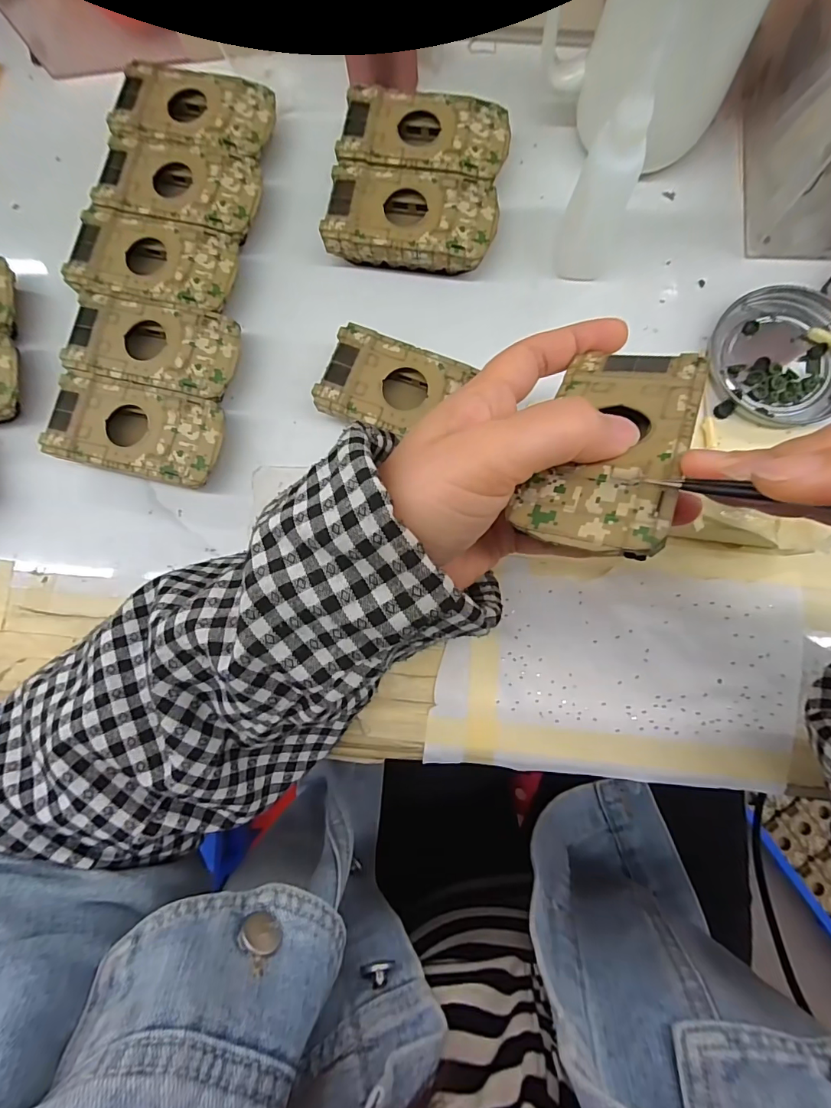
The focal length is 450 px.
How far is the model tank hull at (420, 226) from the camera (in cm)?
26.4
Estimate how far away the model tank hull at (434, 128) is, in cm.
27.0
